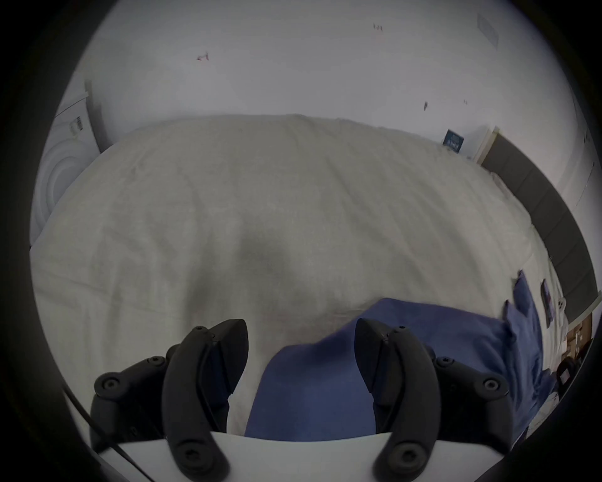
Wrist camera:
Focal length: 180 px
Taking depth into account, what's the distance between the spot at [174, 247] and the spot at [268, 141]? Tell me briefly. From the spot at [174, 247] to the spot at [268, 141] it is 28.9cm.
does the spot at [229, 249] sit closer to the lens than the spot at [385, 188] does yes
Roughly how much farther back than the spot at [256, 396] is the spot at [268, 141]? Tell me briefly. The difference in camera distance, the spot at [268, 141] minus the spot at [256, 396], is 24.3cm.
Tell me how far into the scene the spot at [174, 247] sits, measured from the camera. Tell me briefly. The spot at [174, 247] sits 15.7cm from the camera.
